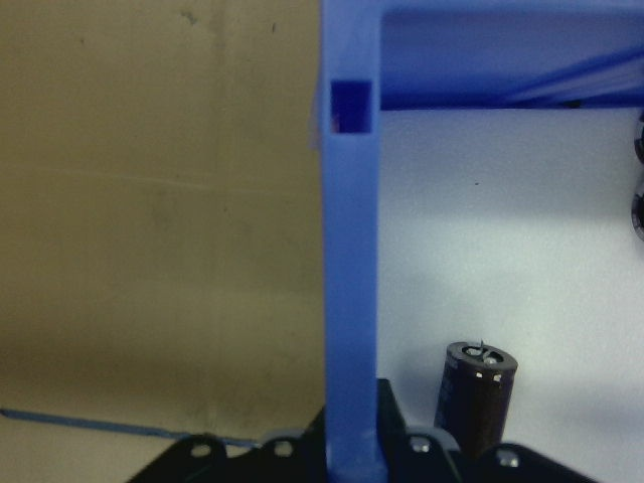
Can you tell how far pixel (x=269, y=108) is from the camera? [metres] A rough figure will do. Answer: roughly 0.35 m
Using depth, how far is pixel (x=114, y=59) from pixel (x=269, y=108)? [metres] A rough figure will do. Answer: roughly 0.12 m
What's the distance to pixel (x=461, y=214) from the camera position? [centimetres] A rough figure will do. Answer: roughly 36 cm
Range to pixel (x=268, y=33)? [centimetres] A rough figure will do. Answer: roughly 34 cm
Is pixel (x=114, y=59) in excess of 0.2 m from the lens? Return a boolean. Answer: true
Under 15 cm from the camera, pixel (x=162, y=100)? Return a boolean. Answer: false
